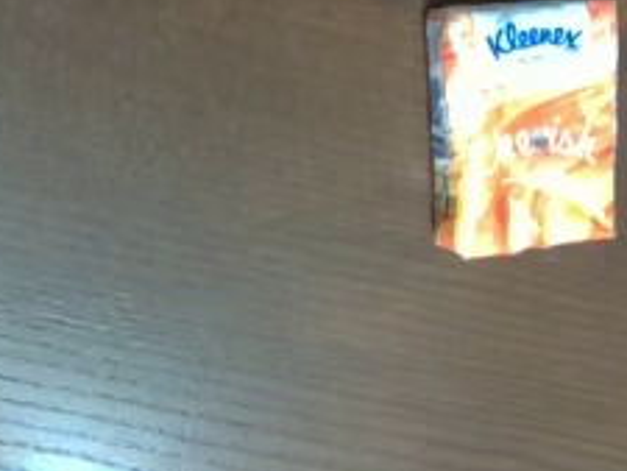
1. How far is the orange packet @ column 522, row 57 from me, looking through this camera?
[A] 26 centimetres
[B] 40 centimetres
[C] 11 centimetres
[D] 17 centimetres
A
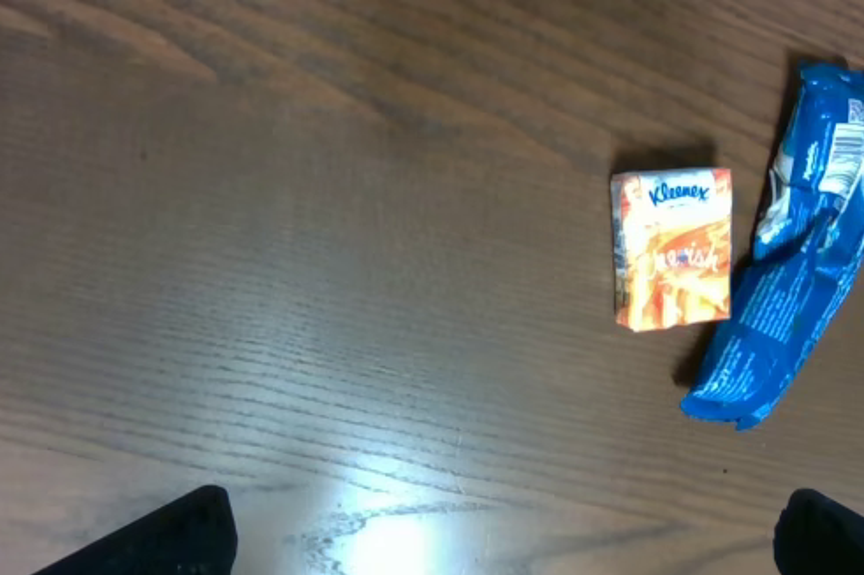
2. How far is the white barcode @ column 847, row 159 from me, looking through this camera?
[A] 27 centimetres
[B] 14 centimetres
A
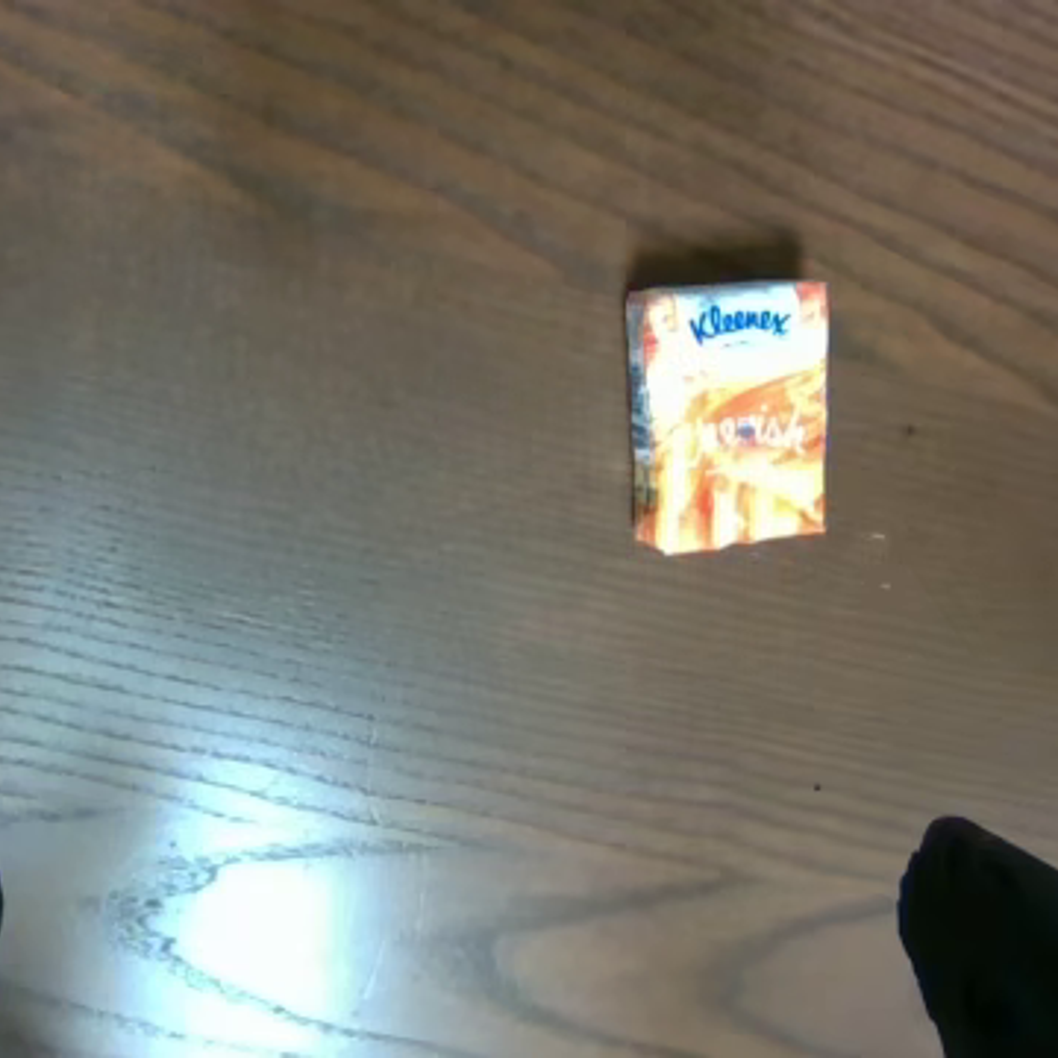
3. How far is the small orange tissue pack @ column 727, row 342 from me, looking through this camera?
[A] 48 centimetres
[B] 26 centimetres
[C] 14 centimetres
B
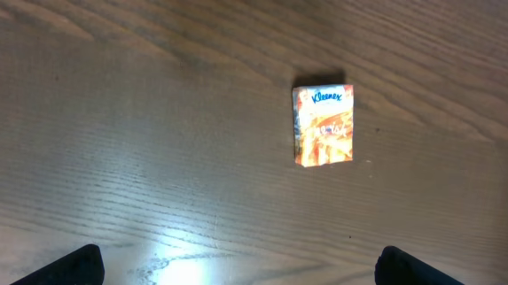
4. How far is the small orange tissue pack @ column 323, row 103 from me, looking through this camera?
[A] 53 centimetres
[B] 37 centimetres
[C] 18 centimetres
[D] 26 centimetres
D
